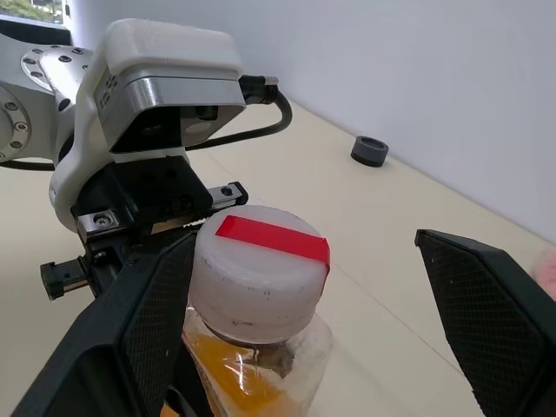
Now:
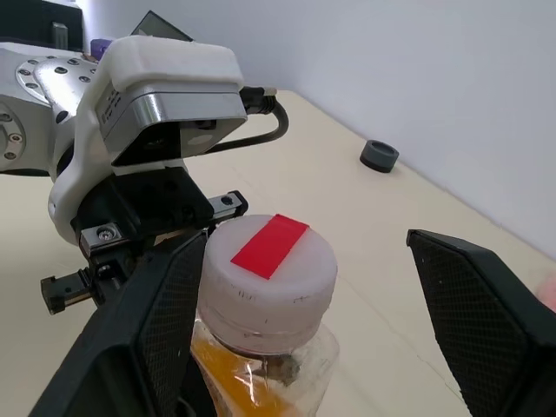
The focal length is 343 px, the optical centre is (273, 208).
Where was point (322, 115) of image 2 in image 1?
[312, 116]
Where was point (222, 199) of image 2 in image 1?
moved
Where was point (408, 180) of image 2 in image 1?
[400, 173]
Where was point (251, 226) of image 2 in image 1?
moved
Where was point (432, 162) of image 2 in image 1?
[422, 155]
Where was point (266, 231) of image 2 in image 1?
moved
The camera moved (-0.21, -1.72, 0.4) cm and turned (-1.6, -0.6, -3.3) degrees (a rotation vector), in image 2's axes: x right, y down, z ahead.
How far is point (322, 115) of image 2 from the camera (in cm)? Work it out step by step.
Match in image 1: (312, 116)
Lens distortion: small
Corrected for the turn = (312, 116) rotated by (1.6, 0.6, 3.3) degrees = (322, 108)
Shift in y = 108 − 115 = -7 px, too small to triangulate
Estimated depth ≈ 76.4 cm
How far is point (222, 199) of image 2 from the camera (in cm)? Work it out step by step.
Match in image 1: it moved, so can't triangulate
Estimated depth ≈ 17.4 cm
